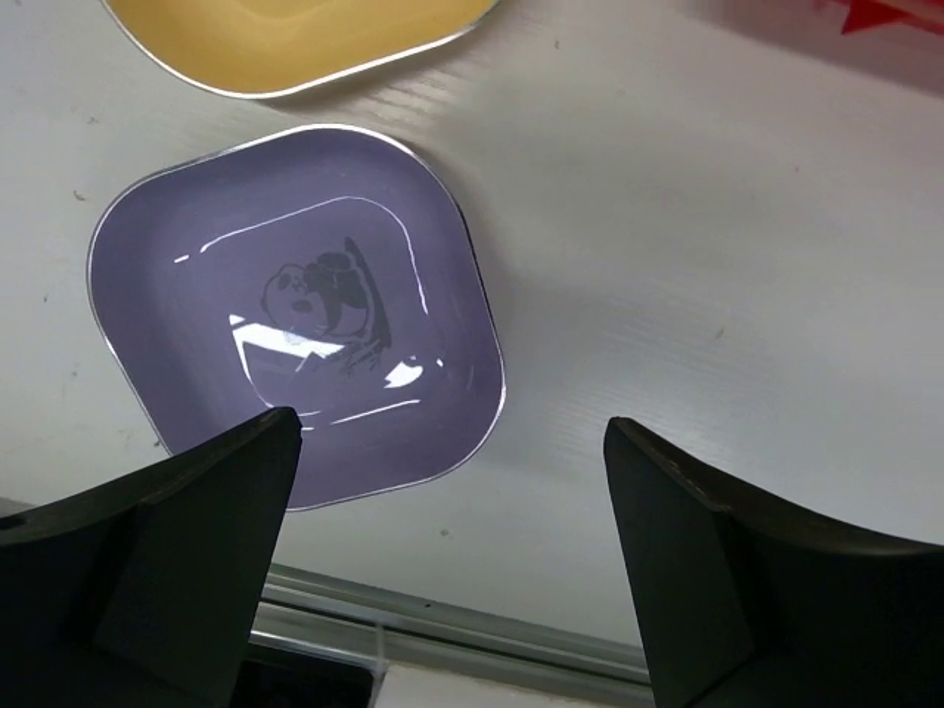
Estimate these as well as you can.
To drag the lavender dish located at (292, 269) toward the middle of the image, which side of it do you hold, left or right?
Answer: right
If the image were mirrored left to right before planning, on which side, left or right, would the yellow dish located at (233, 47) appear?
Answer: right
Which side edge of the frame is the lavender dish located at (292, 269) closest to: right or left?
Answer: left
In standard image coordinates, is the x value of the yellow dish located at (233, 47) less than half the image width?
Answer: yes
